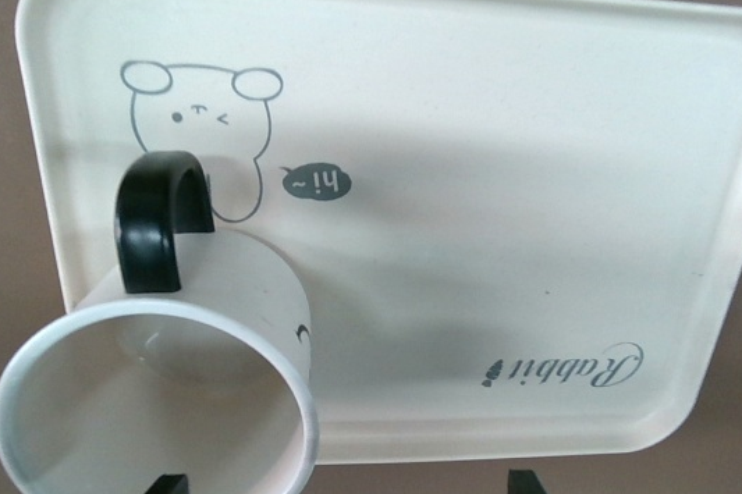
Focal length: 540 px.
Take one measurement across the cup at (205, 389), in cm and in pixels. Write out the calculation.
Physical size ~ 8.5 cm
Edges: (75, 308), (315, 457)
Size in the image = sqrt((315 - 75)**2 + (457 - 308)**2) = 282 px
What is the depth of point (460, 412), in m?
0.283
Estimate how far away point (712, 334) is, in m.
0.278
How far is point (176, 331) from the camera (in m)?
0.244
